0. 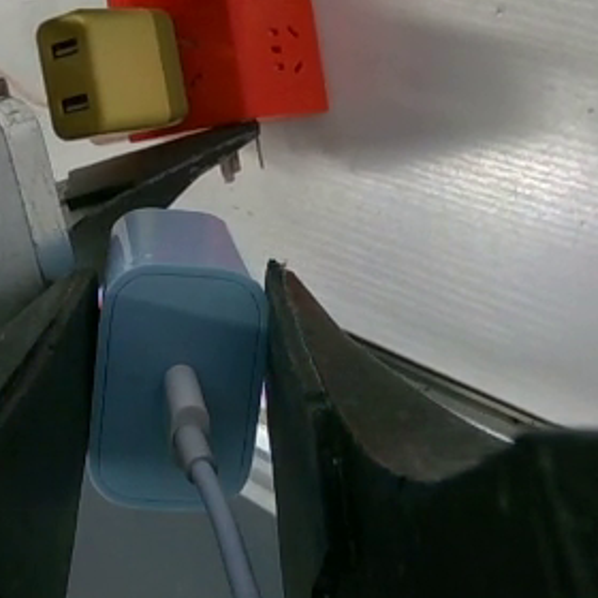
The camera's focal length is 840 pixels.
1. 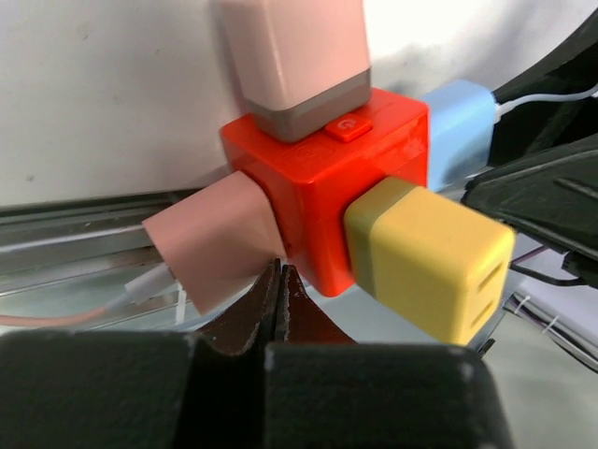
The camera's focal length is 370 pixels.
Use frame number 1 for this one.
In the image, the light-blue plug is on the right.
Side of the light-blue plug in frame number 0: left.
